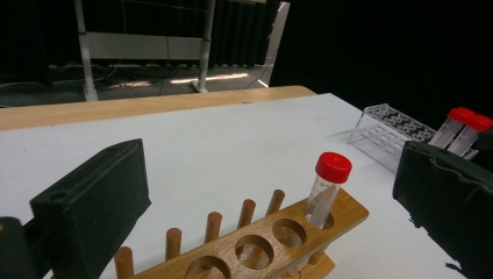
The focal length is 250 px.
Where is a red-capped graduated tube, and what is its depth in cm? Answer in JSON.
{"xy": [334, 165], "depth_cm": 15.7}
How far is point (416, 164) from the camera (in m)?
0.077
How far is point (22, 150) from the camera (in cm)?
28.6
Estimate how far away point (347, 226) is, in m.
0.181
